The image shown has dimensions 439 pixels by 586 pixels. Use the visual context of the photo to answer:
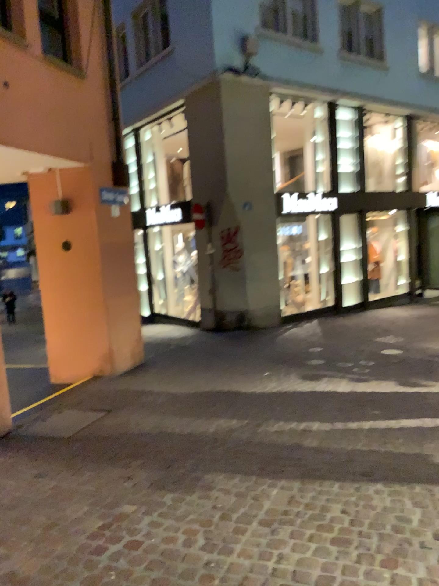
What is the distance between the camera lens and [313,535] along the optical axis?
2562 millimetres

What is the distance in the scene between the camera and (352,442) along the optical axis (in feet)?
12.6

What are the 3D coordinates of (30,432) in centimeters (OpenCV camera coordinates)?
(-166, 128, 428)

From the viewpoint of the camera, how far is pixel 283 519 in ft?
8.98

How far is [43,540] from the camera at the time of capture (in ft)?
8.49

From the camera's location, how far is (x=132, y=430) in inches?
169

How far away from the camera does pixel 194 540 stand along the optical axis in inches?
101

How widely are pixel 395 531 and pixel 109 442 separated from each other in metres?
2.35

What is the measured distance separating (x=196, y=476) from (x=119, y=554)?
38.1 inches

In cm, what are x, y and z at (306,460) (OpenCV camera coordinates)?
(64, 126, 354)

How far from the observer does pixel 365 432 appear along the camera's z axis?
4.03 m

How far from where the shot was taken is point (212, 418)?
4.54 metres

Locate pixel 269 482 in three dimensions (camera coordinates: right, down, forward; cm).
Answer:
(34, 129, 320)

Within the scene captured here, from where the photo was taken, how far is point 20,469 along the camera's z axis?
3545 mm
